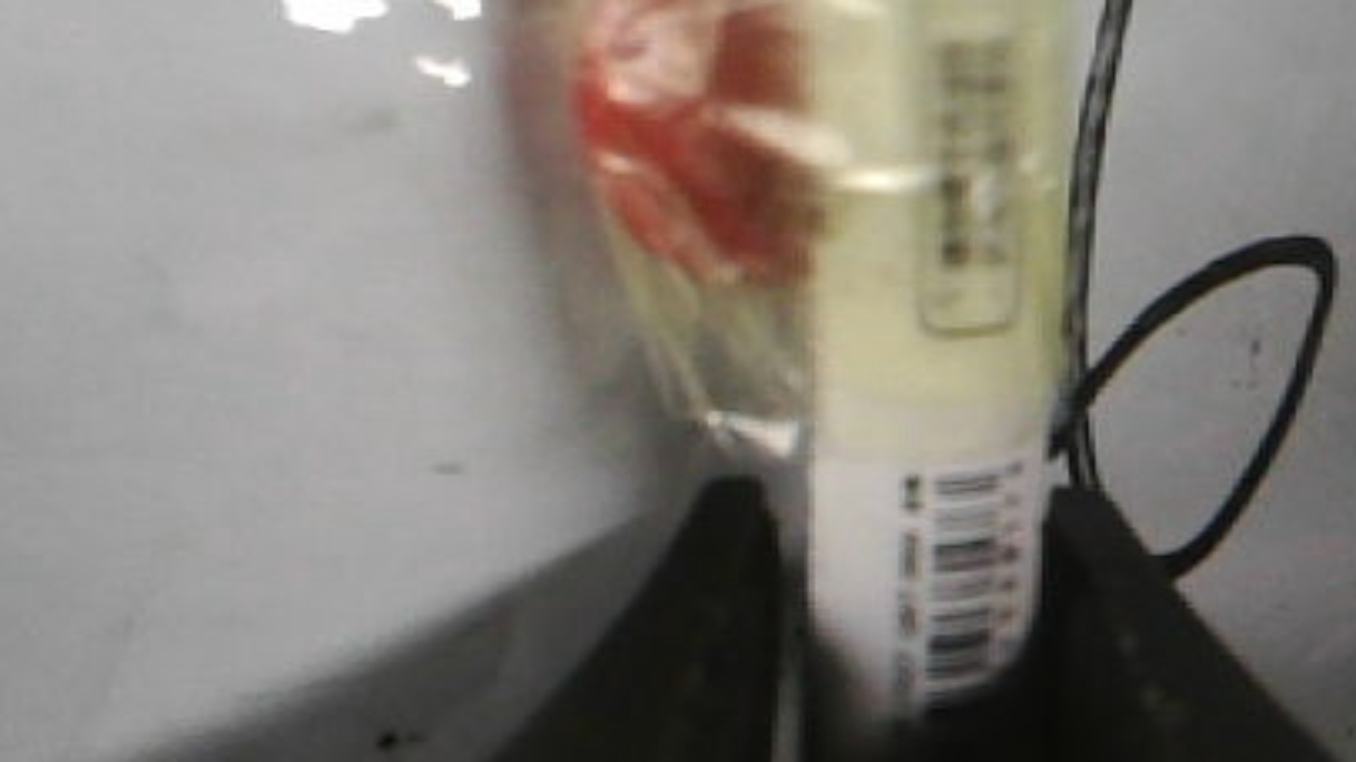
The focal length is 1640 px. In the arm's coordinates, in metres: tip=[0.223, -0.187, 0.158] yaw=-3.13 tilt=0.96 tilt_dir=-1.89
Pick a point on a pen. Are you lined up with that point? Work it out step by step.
Pen: pixel (950, 75)
Where the gripper would land, going straight down: (894, 609)
Error right in the image ≈ -0.014 m (measured parallel to the ground, though from here the point appears right of the landing spot)
Error up in the image ≈ 0.022 m
Image right, in the arm's axes = (cos(yaw), sin(yaw)) = (cos(-3.13), sin(-3.13)) = (-1.000, -0.012)
Image up, in the arm's axes = (-sin(yaw), cos(yaw)) = (0.012, -1.000)
Move = error right · image right + error up · image up = -0.014 · (-1.000, -0.012) + 0.022 · (0.012, -1.000) = (0.014, -0.022) m
Target = tip + move = (0.223, -0.187) + (0.014, -0.022) = (0.237, -0.209) m
Distance to move = √(0.014² + (-0.022)²) = 0.026 m
Lined up (within 0.02 m)? 0.026 ≥ 0.02, so no
